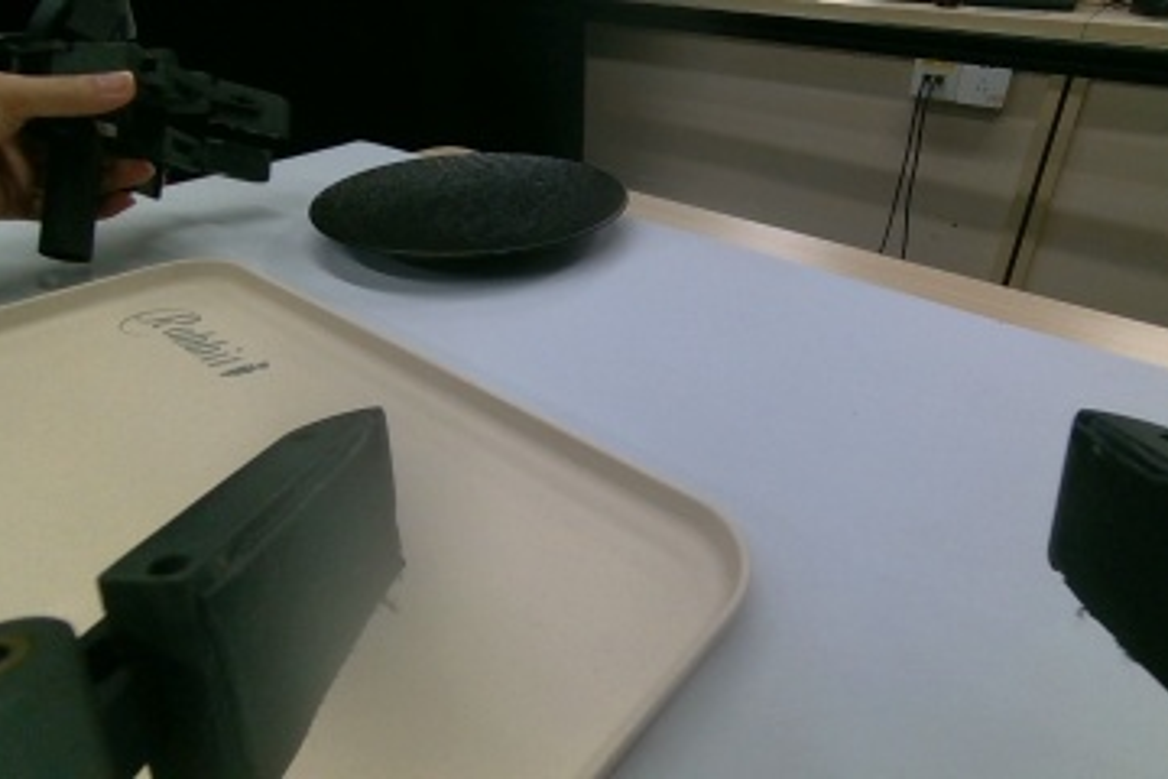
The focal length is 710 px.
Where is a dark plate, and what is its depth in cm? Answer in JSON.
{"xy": [465, 212], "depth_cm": 49.7}
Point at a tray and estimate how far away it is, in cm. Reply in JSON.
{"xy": [569, 592], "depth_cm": 22.3}
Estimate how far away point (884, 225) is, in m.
1.53
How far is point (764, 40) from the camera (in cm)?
129.1
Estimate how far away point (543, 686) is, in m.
0.20
